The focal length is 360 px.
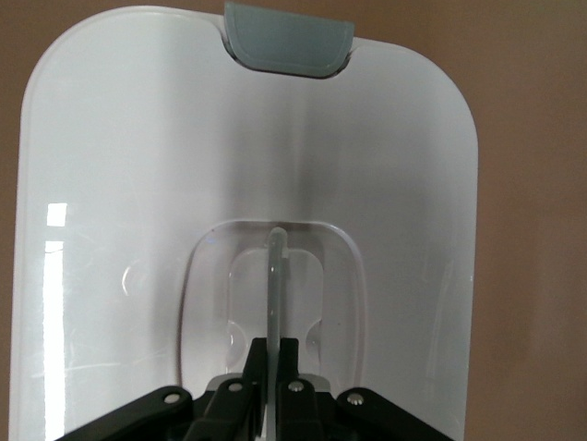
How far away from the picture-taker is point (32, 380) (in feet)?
0.521

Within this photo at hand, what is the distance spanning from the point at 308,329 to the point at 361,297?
3.5 centimetres

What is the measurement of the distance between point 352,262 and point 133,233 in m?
0.117

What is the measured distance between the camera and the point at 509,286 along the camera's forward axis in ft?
1.284

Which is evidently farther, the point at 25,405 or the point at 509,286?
the point at 509,286

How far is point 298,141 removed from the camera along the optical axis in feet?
0.648

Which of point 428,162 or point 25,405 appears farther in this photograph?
point 428,162

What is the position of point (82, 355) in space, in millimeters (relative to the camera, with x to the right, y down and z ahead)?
(-100, 64, 168)

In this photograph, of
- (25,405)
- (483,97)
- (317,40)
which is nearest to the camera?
(25,405)

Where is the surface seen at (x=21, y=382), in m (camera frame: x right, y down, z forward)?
(-0.120, 0.072, 0.157)

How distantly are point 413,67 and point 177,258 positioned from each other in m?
0.168

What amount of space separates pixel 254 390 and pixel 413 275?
0.120m

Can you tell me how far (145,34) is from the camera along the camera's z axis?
179 mm

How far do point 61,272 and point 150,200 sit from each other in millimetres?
52

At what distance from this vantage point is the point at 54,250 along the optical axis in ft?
0.541

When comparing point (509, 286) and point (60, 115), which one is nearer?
point (60, 115)

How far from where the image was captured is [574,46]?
1.293 ft

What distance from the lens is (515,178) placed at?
38.7 cm

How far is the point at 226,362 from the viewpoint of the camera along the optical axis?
18.7cm

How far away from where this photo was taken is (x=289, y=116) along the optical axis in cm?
19.6

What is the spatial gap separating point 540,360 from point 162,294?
1.428 ft

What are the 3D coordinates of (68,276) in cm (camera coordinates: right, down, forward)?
(-10.6, 2.7, 16.7)

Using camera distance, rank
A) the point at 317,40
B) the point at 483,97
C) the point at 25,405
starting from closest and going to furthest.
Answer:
1. the point at 25,405
2. the point at 317,40
3. the point at 483,97
